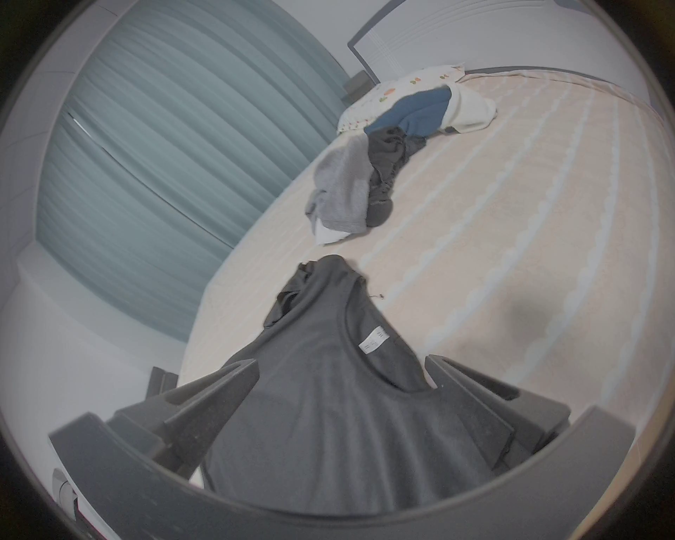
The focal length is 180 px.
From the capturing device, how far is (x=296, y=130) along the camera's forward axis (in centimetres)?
114.9

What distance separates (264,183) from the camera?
1288 millimetres

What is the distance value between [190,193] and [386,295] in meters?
1.630

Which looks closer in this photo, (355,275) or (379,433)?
(379,433)

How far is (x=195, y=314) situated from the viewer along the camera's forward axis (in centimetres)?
169.7

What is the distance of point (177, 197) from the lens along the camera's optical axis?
108.6 cm

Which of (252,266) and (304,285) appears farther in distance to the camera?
(252,266)

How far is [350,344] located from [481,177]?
0.992ft

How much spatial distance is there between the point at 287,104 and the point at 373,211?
4.565ft

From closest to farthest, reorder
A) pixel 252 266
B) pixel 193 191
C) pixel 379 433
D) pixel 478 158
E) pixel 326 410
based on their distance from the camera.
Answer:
pixel 379 433
pixel 326 410
pixel 478 158
pixel 252 266
pixel 193 191

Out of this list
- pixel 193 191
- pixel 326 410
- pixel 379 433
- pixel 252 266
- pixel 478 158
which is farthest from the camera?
pixel 193 191

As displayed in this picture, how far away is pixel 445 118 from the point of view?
0.269m

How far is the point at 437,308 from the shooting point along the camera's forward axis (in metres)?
0.176

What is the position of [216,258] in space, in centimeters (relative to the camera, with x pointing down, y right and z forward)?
(-10.4, -110.0, 146.2)

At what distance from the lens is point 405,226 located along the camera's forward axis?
0.264m

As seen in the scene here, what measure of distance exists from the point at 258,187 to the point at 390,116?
1.249m

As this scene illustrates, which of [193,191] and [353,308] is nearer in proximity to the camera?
[353,308]

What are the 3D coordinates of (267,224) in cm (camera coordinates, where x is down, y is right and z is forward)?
(-22.5, -34.5, 85.2)

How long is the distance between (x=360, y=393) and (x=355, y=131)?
1.038 metres

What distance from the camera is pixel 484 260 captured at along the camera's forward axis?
0.536ft

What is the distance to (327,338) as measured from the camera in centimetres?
23.7

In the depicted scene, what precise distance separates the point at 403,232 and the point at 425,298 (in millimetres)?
112

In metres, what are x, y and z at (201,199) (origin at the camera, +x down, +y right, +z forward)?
(-0.554, -1.073, 1.171)
